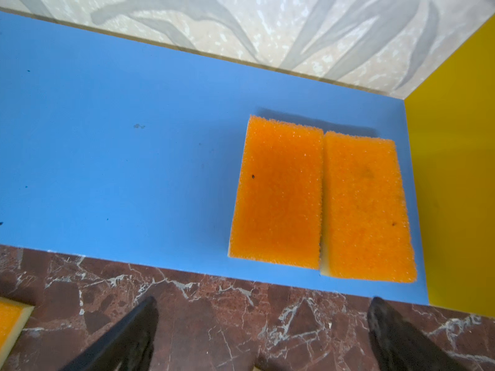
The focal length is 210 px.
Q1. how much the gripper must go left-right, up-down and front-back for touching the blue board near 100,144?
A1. Move 14.2 cm left, 3.7 cm up and 11.4 cm forward.

